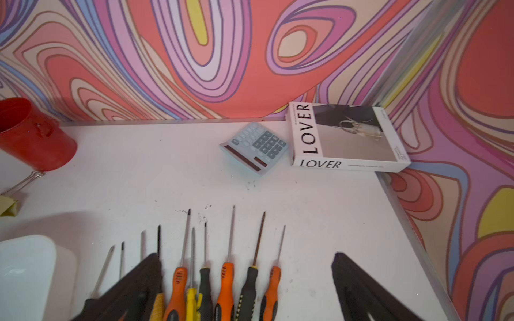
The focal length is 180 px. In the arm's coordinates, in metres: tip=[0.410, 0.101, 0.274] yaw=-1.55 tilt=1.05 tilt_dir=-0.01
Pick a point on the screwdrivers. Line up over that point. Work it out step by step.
Screwdrivers: pixel (225, 286)
Where the gripper would land: (242, 281)
Error right in the picture ≈ -0.028 m
Error up in the picture ≈ -0.008 m
Picture right, in the arm's axes = (cos(yaw), sin(yaw)) = (cos(-1.55), sin(-1.55)) = (0.021, -1.000)
Picture up, in the arm's axes = (-sin(yaw), cos(yaw)) = (1.000, 0.021)
Move = error right * picture right + error up * picture up = -0.028 * (0.021, -1.000) + (-0.008) * (1.000, 0.021) = (-0.009, 0.028) m
Target = tip + move = (0.410, 0.101) + (-0.009, 0.028) = (0.401, 0.129) m
Length of the move = sqrt((-0.009)^2 + 0.028^2) = 0.029 m
Lined up already (within 0.02 m)? 0.029 >= 0.02, so no
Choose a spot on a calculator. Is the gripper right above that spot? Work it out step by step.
Calculator: pixel (254, 148)
Where the gripper would land: (242, 281)
Error right in the picture ≈ 0.019 m
Error up in the picture ≈ 0.257 m
Picture right, in the arm's axes = (cos(yaw), sin(yaw)) = (cos(-1.55), sin(-1.55)) = (0.021, -1.000)
Picture up, in the arm's axes = (-sin(yaw), cos(yaw)) = (1.000, 0.021)
Move = error right * picture right + error up * picture up = 0.019 * (0.021, -1.000) + 0.257 * (1.000, 0.021) = (0.257, -0.014) m
Target = tip + move = (0.410, 0.101) + (0.257, -0.014) = (0.667, 0.087) m
Length of the move = sqrt(0.257^2 + (-0.014)^2) = 0.257 m
Lined up (within 0.02 m)? 0.257 >= 0.02, so no
